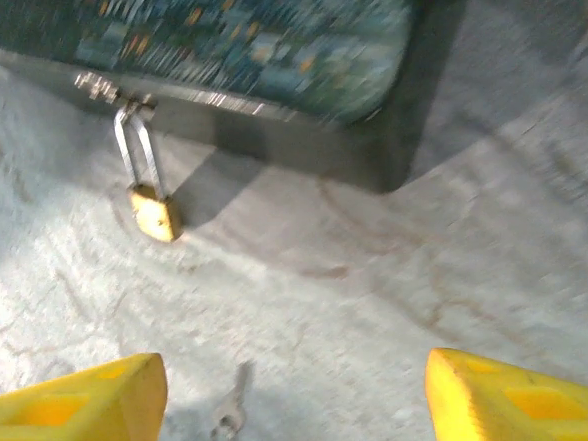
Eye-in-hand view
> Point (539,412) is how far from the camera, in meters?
I'd estimate 0.072 m.
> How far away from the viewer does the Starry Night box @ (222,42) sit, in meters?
Somewhere near 0.130 m.
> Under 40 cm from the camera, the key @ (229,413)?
yes
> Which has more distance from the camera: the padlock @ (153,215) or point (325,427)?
The padlock @ (153,215) is the farther one.
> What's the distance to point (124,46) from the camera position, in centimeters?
That's 14.7 cm.
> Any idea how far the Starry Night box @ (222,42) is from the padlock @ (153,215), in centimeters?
Close to 11.5 cm.
